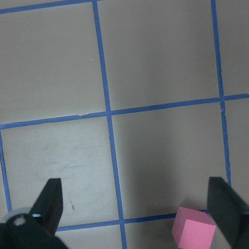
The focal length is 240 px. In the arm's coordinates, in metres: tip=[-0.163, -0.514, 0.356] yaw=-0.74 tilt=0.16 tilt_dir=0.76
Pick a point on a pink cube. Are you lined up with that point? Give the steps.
Pink cube: pixel (193, 234)
Spot straight below the gripper: (125, 135)
Gap right in the image: about 0.127 m
Gap up in the image: about -0.188 m
Image right, in the arm's axes = (cos(yaw), sin(yaw)) = (cos(-0.74), sin(-0.74)) = (0.738, -0.674)
Image up, in the arm's axes = (-sin(yaw), cos(yaw)) = (0.674, 0.738)
Move = gap right * image right + gap up * image up = 0.127 * (0.738, -0.674) + (-0.188) * (0.674, 0.738) = (-0.033, -0.224) m
New position = tip + move = (-0.163, -0.514) + (-0.033, -0.224) = (-0.196, -0.738) m
Length of the move = sqrt((-0.033)^2 + (-0.224)^2) = 0.226 m
Lined up (within 0.02 m)? 0.226 >= 0.02, so no
